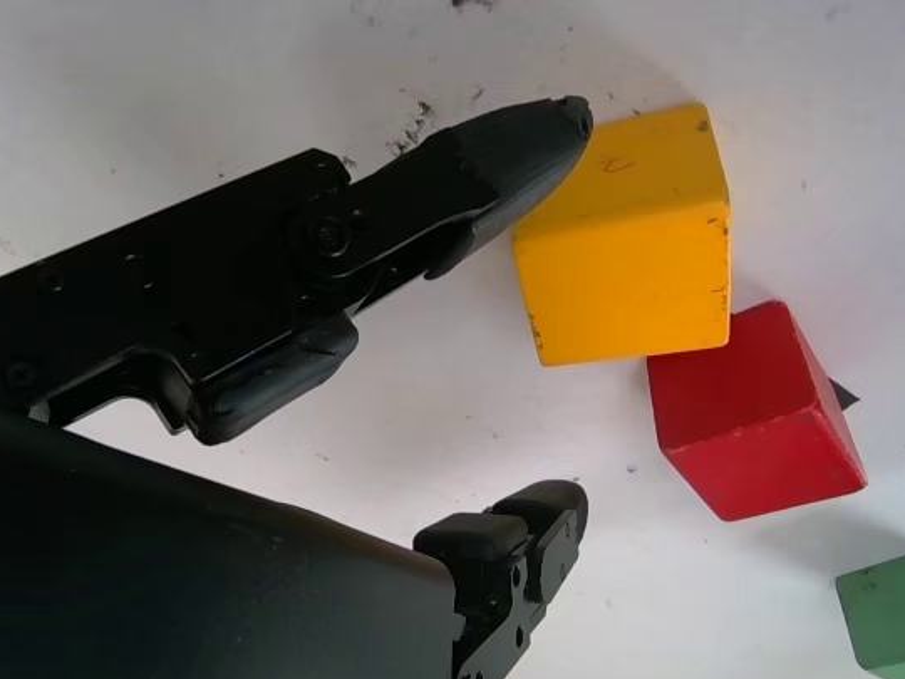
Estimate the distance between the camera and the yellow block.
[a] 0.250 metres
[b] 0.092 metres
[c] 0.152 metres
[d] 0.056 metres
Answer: [c] 0.152 metres
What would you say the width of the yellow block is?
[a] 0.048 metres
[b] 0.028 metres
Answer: [a] 0.048 metres
